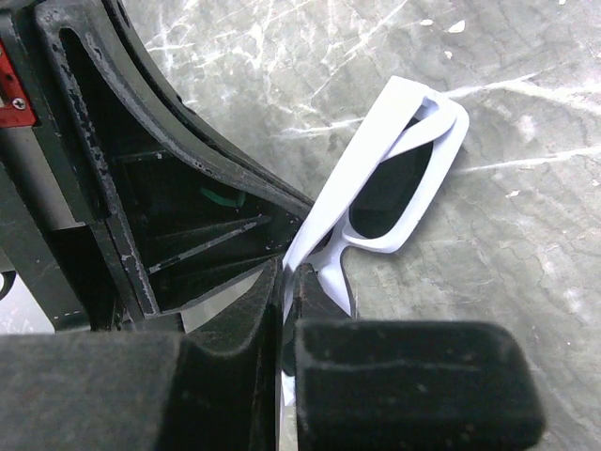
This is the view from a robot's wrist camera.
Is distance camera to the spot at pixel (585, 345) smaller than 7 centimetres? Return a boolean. false
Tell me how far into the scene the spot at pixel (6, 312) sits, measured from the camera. Close to 42.8 centimetres.
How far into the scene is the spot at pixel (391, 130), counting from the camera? I'd say 12.8 centimetres.
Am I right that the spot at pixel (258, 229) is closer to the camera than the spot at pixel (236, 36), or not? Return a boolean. true
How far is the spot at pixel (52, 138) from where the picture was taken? The depth is 8.1 centimetres.
